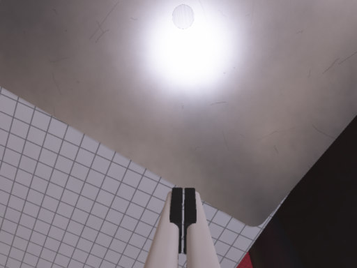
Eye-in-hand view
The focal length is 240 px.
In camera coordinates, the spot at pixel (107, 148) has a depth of 30.4 centimeters.
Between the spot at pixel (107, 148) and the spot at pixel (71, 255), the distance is 18.4 centimeters.
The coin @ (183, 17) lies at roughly 25.1 centimeters from the camera.
